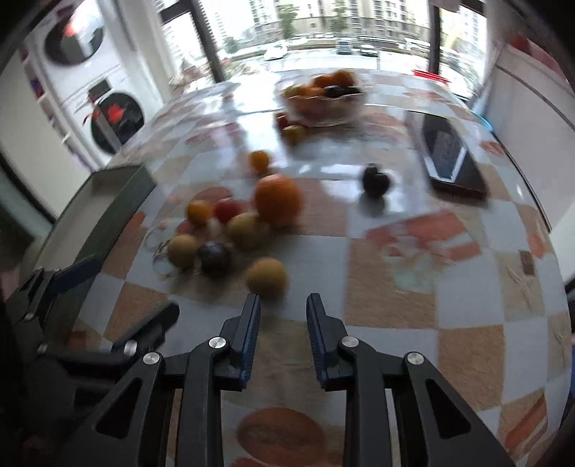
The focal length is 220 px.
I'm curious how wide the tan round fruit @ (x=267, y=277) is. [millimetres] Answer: 27mm
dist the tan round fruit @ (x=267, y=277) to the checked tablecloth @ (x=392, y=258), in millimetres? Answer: 86mm
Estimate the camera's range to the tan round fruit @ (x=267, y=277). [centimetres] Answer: 12.9cm
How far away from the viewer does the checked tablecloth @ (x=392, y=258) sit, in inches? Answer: 5.5in
